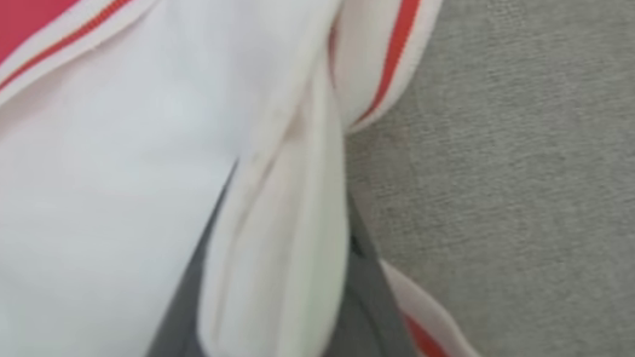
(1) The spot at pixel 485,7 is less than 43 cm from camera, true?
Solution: Yes
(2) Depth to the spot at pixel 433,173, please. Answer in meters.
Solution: Around 0.184 m
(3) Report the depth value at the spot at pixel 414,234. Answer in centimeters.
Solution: Around 18.0 cm
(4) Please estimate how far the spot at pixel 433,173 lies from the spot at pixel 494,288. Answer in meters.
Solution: Around 0.036 m
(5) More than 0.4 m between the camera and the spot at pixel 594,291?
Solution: No
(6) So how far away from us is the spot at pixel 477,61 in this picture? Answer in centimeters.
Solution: Around 19.3 cm
